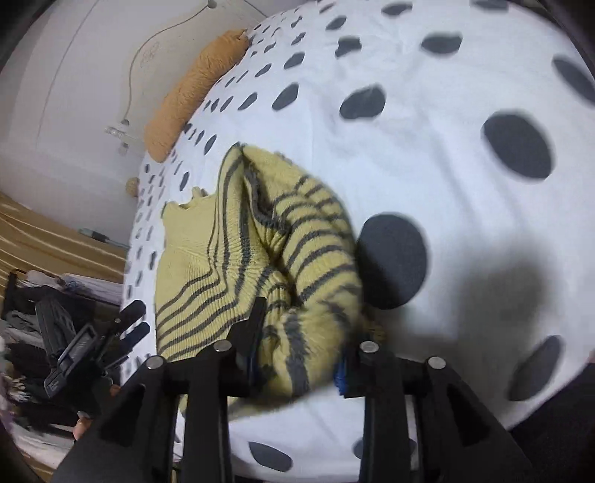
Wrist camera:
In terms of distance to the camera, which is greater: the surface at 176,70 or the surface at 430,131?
the surface at 176,70
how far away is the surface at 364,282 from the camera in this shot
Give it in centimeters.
16.4 cm
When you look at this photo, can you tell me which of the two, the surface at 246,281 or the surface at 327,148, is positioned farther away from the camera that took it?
the surface at 327,148
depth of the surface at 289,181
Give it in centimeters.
19.4 cm
